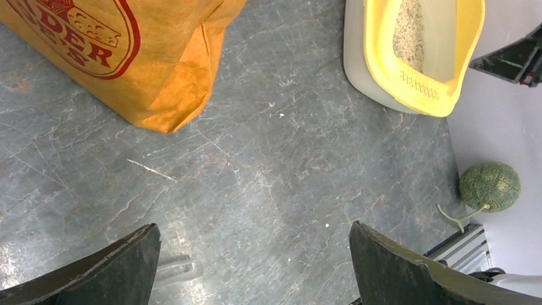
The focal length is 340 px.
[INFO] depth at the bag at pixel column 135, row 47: 28.0 centimeters
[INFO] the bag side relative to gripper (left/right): left
